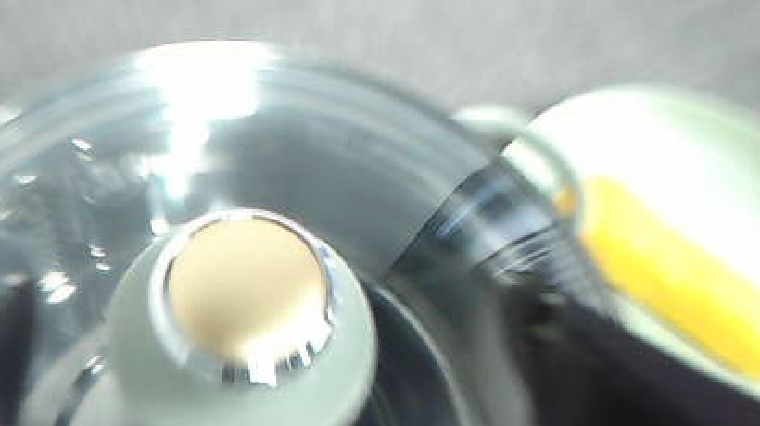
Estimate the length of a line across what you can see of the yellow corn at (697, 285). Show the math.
Actual size ≈ 3.9 cm
Edge pixels: (669, 324), (716, 260)
Size in pixels = √((716 - 669)² + (324 - 260)²) = 79 px
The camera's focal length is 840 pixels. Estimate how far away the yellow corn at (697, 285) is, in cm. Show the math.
Depth = focal length × actual size / size in pixels = 840 × 3.9 / 79 = 41.5 cm
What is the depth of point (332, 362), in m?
0.114
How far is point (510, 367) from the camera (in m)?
0.105
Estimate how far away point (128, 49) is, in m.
0.499
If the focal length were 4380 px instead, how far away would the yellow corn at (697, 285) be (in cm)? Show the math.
Depth = focal length × actual size / size in pixels = 4380 × 3.9 / 79 = 216.2 cm
